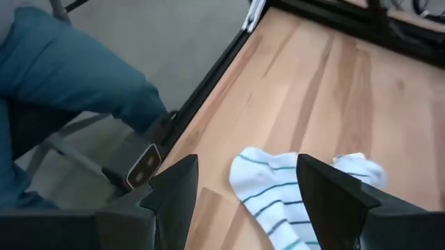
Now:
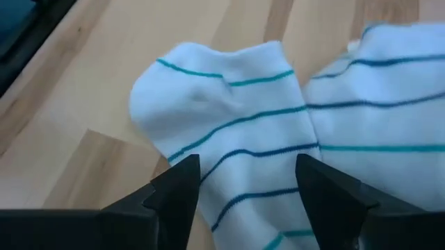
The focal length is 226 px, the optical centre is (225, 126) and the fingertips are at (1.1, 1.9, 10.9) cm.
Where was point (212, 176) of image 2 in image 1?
[264, 212]
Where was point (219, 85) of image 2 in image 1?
[267, 168]
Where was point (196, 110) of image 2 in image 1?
[256, 179]
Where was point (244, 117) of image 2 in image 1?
[279, 184]
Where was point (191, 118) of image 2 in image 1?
[254, 183]
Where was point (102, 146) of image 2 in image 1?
[210, 197]
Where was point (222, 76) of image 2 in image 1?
[268, 164]
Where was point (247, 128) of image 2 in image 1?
[280, 190]
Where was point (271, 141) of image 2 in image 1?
[292, 197]
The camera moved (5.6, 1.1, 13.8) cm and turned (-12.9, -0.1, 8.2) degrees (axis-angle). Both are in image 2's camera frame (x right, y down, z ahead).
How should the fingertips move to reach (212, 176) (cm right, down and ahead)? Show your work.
Match in image 1: (264, 212)
Lens distortion: small
Corrected for the turn = (264, 212) rotated by (12.9, 0.1, -8.2) degrees = (270, 152)
Disparity in x = 270 - 212 = 58 px
Pixels from centre = 270 - 225 = 45 px
Depth = (focal length * move right - pixels from centre * move ahead) / disparity = (226 * 5.6 - 45 * 13.8) / 58 = (1265.6 - 621) / 58 = 644.6 / 58 = 11.1 cm
Right of the camera = (x - centre x) * depth / focal length = (212 - 225) * 11.1 / 226 = -0.6 cm
Down from the camera = (y - centre y) * depth / focal length = (176 - 126) * 11.1 / 226 = 2.5 cm
Offset = (right, down, depth) - fingertips = (-0.6, 2.5, 11.1) - (1.1, 1.9, 10.9) = (-1.7, 0.6, 0.2) cm
If I closed now, would that point be between the fingertips? yes
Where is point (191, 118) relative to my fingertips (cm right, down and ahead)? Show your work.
Match in image 1: (254, 183)
Lens distortion: small
Corrected for the turn = (254, 183) rotated by (12.9, 0.1, -8.2) degrees = (258, 127)
Disparity in x = 258 - 191 = 67 px
Pixels from centre = 258 - 225 = 33 px
Depth = (focal length * move right - pixels from centre * move ahead) / disparity = (226 * 5.6 - 33 * 13.8) / 67 = (1265.6 - 455.4) / 67 = 810.2 / 67 = 12.1 cm
Right of the camera = (x - centre x) * depth / focal length = (191 - 225) * 12.1 / 226 = -1.8 cm
Down from the camera = (y - centre y) * depth / focal length = (118 - 126) * 12.1 / 226 = -0.4 cm
Offset = (right, down, depth) - fingertips = (-1.8, -0.4, 12.1) - (1.1, 1.9, 10.9) = (-2.9, -2.3, 1.2) cm
If I closed now, would that point be between the fingertips? no
